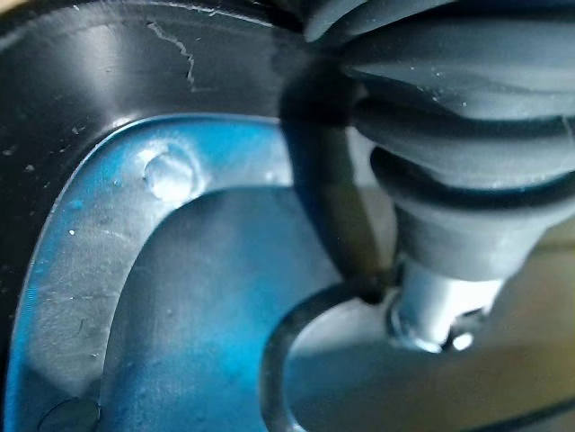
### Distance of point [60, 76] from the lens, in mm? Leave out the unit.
71

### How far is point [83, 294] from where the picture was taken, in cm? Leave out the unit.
9.0

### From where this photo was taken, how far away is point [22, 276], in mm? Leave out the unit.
81

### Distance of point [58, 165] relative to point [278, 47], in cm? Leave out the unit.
7.7

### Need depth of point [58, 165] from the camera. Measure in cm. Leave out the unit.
8.3

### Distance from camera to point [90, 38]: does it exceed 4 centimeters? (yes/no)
Yes.

